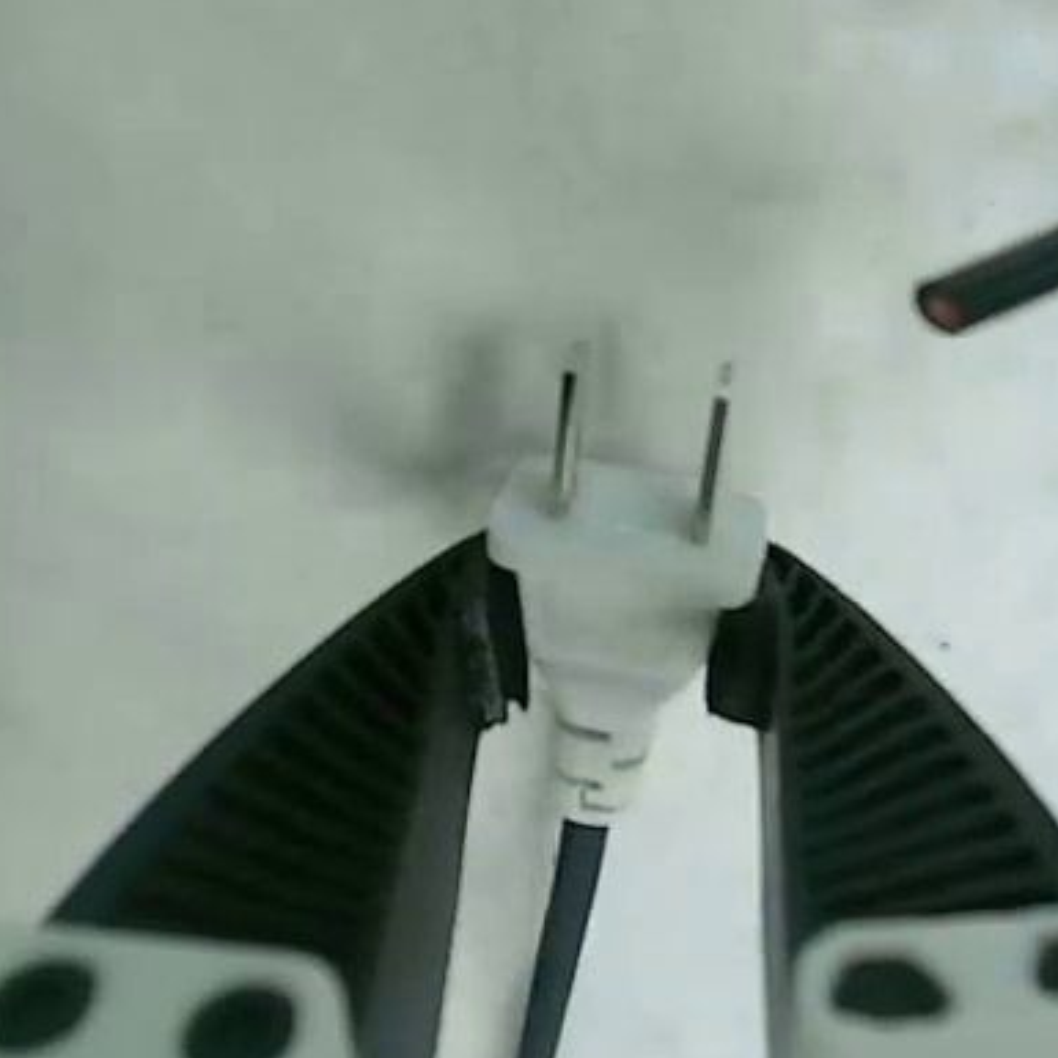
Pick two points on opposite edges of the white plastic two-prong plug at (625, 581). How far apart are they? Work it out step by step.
Physical span ≈ 2.4 cm
Edge pixels: (523, 606), (766, 547)
Apparent span = √((766 - 523)² + (606 - 547)²) = 250 px
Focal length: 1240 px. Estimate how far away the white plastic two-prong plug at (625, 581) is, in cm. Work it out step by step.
Distance = focal length × physical span / apparent span = 1240 × 2.4 / 250 = 11.9 cm
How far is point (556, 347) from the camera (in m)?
0.12
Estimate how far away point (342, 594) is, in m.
0.13
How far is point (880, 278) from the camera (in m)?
0.11
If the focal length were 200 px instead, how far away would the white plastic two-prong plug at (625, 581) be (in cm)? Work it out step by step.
Distance = focal length × physical span / apparent span = 200 × 2.4 / 250 = 1.9 cm
